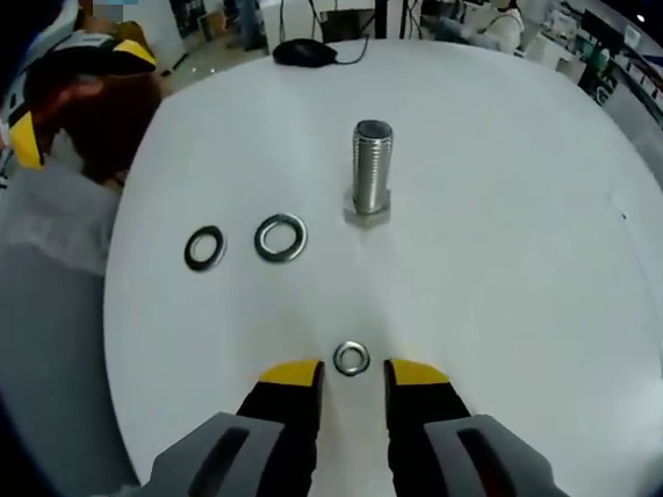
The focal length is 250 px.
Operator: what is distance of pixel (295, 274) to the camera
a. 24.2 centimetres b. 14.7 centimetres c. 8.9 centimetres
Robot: b.
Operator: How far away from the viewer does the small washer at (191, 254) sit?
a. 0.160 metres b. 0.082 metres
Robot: a.
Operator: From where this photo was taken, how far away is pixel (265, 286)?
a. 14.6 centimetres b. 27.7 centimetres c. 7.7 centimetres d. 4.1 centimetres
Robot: a.
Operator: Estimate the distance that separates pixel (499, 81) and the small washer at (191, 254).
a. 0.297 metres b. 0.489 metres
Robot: b.
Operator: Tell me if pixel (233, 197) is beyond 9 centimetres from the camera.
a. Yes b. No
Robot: a.
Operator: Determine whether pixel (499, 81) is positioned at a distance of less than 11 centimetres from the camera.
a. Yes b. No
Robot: b.
